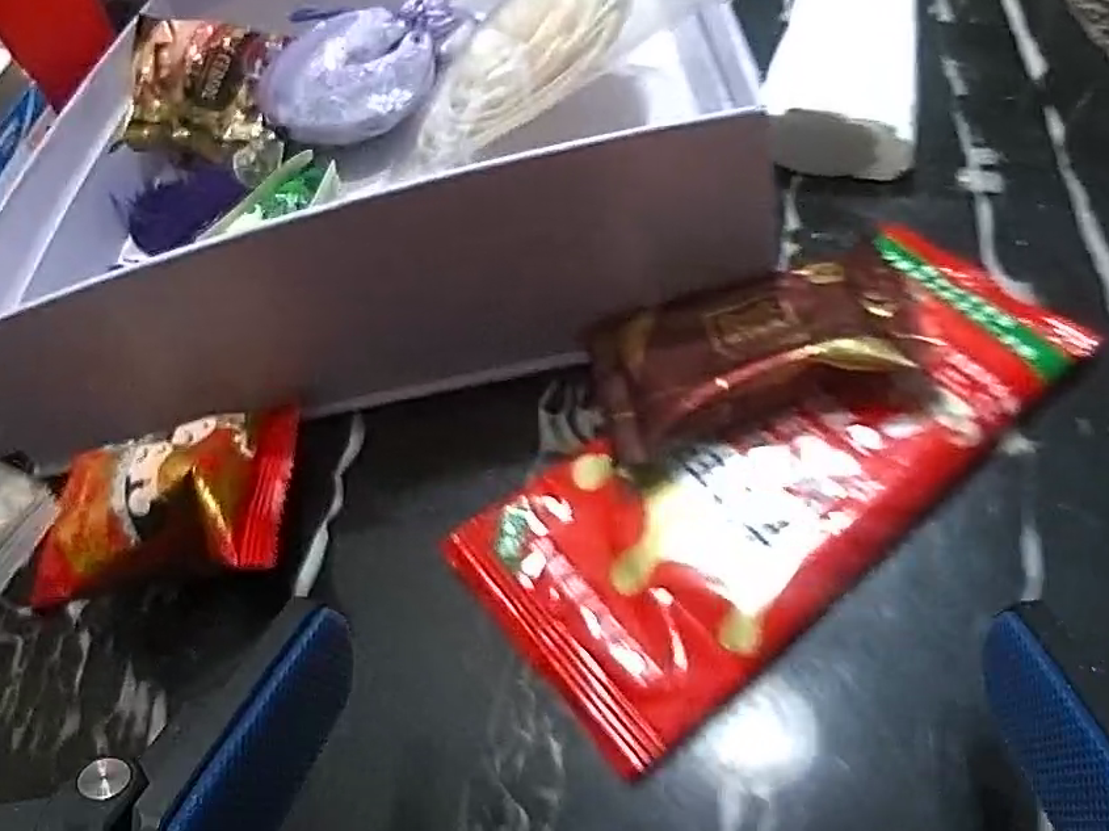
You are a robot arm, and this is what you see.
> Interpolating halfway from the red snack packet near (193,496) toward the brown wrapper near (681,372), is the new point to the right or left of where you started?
right
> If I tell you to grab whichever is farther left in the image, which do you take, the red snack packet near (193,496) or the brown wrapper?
the red snack packet
